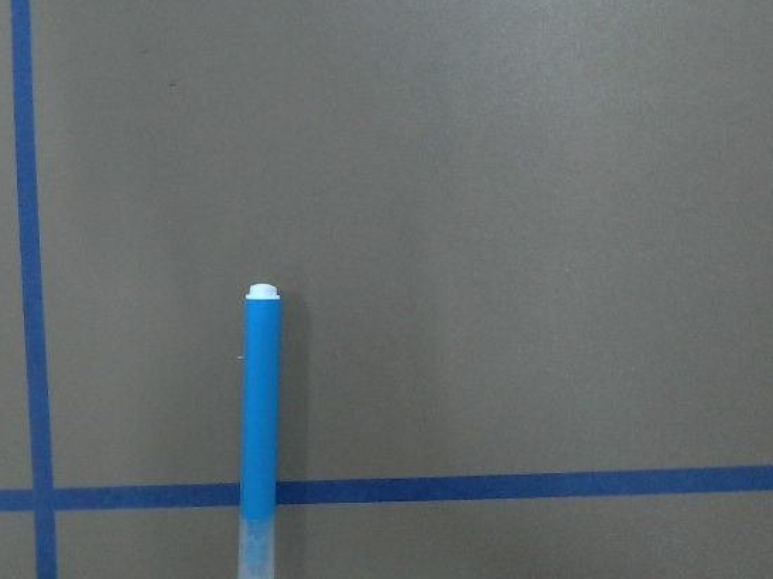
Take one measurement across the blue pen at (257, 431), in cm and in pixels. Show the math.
True size ≈ 1.4 cm
Edges: (241, 431), (275, 432)
Size in pixels = sqrt((275 - 241)^2 + (432 - 431)^2) = 34 px
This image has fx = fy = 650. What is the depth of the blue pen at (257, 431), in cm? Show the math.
Depth = focal length * true size / size in pixels = 650 * 1.4 / 34 = 26.8 cm
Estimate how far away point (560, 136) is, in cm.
27.9
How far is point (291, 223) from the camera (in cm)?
29.1
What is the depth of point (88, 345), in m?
0.299
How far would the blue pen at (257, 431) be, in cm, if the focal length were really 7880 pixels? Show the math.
Depth = focal length * true size / size in pixels = 7880 * 1.4 / 34 = 324.5 cm
